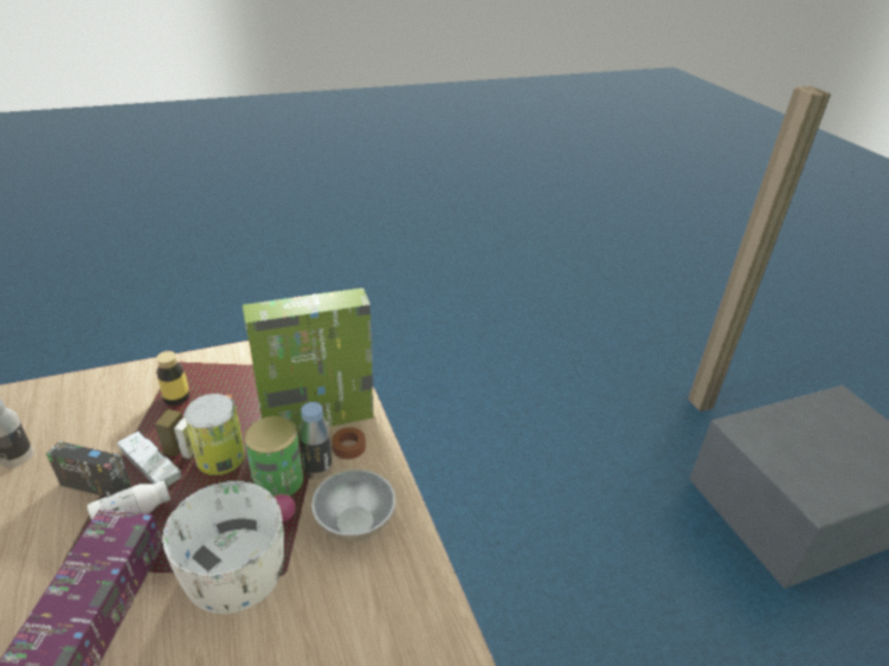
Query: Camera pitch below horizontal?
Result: About 36 deg.
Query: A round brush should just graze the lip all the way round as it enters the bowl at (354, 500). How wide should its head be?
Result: About 11.2cm.
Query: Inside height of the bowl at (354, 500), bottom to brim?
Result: About 4.5cm.
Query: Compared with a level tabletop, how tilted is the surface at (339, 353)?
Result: About 90 deg.
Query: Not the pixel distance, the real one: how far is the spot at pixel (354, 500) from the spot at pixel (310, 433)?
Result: About 12.2cm.
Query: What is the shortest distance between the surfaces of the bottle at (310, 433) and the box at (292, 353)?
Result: About 6.5cm.
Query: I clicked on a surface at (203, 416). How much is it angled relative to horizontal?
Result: About 1 deg.
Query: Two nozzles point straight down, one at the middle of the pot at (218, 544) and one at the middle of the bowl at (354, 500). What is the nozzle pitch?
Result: About 17.7cm.
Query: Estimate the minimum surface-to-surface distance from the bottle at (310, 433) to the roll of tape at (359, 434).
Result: About 1.6cm.
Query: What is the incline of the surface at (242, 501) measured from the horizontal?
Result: About 87 deg.
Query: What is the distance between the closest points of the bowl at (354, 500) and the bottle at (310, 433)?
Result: About 4.1cm.
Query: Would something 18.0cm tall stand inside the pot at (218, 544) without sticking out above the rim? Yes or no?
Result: No.
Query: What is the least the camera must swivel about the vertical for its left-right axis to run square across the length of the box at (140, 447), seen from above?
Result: About 50 deg.
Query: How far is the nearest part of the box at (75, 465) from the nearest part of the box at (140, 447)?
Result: About 2.5cm.
